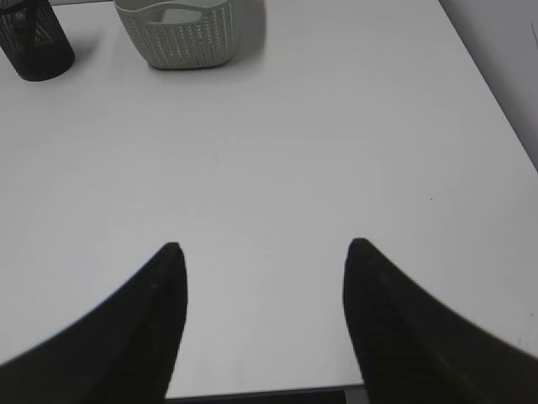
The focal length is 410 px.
Is moving up or moving down in the wrist cam view what aims the gripper at the basket located at (180,34)?
up
Operator check: the basket located at (180,34) left or right of TCP?
left
How far in the gripper's pointing direction does the basket located at (180,34) lie beyond the fingertips (centimetres)?
41.9
